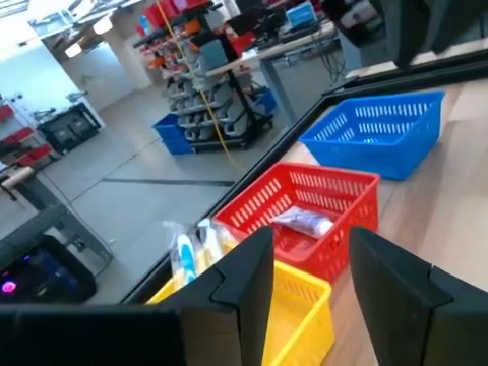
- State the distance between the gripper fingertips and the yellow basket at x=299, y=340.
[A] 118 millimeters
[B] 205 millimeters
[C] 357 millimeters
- [A]
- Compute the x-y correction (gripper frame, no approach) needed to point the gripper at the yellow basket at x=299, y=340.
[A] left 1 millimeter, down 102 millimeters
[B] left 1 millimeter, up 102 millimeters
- [A]
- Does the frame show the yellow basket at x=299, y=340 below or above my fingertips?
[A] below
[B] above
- [A]
